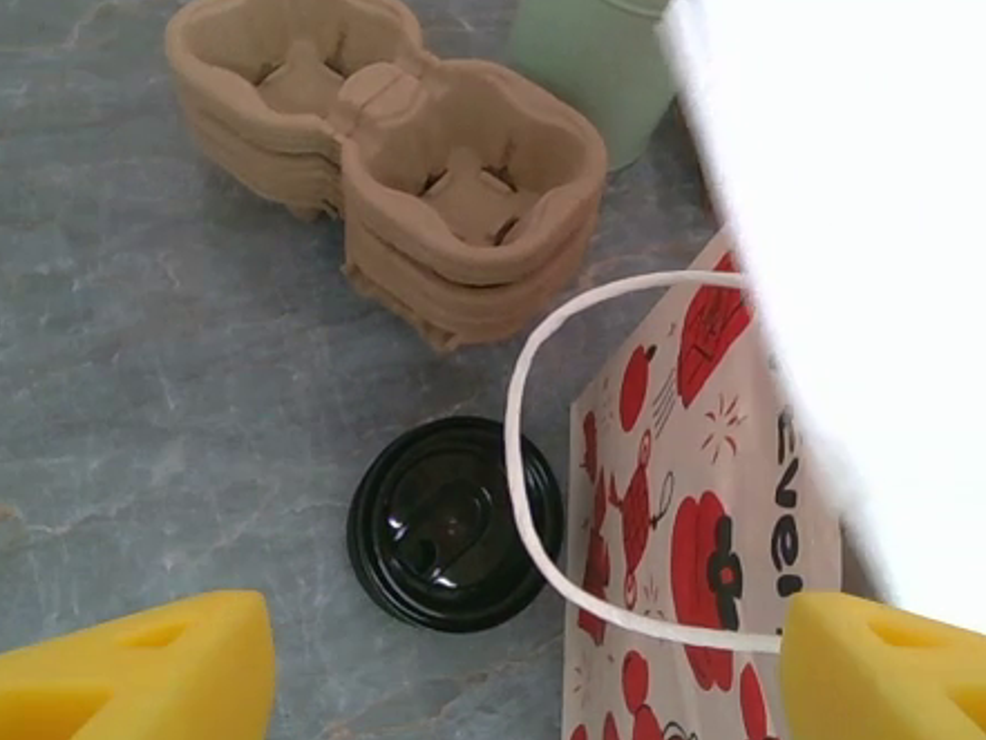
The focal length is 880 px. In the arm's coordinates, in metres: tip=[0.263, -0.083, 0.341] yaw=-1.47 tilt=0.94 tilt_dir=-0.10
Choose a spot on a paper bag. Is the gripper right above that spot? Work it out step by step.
Paper bag: pixel (700, 524)
Spot straight below the gripper: (338, 715)
Gap right in the picture ≈ 0.093 m
Gap up in the picture ≈ 0.049 m
Picture right, in the arm's axes = (cos(yaw), sin(yaw)) = (cos(-1.47), sin(-1.47)) = (0.101, -0.995)
Picture up, in the arm's axes = (-sin(yaw), cos(yaw)) = (0.995, 0.101)
Move = gap right * picture right + gap up * picture up = 0.093 * (0.101, -0.995) + 0.049 * (0.995, 0.101) = (0.058, -0.088) m
New position = tip + move = (0.263, -0.083) + (0.058, -0.088) = (0.321, -0.171) m
Length of the move = sqrt(0.058^2 + (-0.088)^2) = 0.105 m
Lined up (within 0.02 m)? 0.105 >= 0.02, so no
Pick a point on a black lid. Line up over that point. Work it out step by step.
Black lid: pixel (432, 542)
Spot straight below the gripper: (338, 715)
Gap right in the picture ≈ 0.032 m
Gap up in the picture ≈ 0.067 m
Picture right, in the arm's axes = (cos(yaw), sin(yaw)) = (cos(-1.47), sin(-1.47)) = (0.101, -0.995)
Picture up, in the arm's axes = (-sin(yaw), cos(yaw)) = (0.995, 0.101)
Move = gap right * picture right + gap up * picture up = 0.032 * (0.101, -0.995) + 0.067 * (0.995, 0.101) = (0.070, -0.025) m
New position = tip + move = (0.263, -0.083) + (0.070, -0.025) = (0.333, -0.108) m
Length of the move = sqrt(0.070^2 + (-0.025)^2) = 0.074 m
Lined up before moving (within 0.02 m)? 0.074 >= 0.02, so no
